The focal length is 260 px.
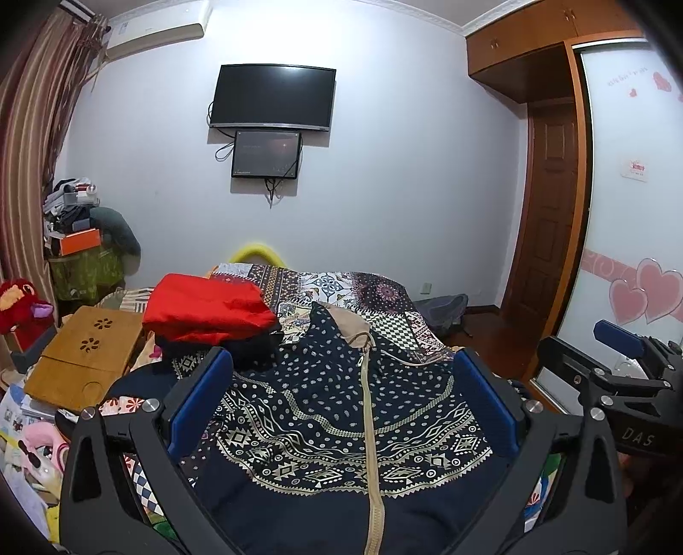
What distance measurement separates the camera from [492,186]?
179.3 cm

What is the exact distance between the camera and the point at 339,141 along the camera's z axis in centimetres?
147.3

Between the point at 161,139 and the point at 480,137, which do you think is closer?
the point at 161,139

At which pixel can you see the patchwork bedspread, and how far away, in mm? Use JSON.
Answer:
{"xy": [363, 290], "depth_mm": 937}

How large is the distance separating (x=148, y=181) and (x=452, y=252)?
2.235m

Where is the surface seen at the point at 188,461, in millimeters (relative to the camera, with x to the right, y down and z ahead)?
(-209, 253, 246)

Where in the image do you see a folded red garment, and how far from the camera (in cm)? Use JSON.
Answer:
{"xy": [205, 310], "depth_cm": 43.7}

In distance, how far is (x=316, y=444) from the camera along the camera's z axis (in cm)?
32.7

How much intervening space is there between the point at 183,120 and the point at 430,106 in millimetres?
1656

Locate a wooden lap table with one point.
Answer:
(86, 354)

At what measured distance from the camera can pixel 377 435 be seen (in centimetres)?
34.3

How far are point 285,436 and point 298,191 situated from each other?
56.43 inches

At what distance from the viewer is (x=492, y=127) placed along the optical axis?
64.02 inches

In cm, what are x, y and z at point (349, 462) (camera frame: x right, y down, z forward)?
(1.0, 23.3, 26.9)

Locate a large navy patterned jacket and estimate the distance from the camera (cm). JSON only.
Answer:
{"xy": [333, 410], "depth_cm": 41.0}

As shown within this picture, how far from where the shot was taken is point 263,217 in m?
1.536

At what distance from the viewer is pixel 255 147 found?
1.318 meters

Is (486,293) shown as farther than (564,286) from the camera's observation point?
Yes

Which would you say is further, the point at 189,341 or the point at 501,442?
the point at 189,341

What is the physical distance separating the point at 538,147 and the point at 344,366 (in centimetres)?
229.0

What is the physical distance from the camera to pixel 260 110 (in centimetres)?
124.8
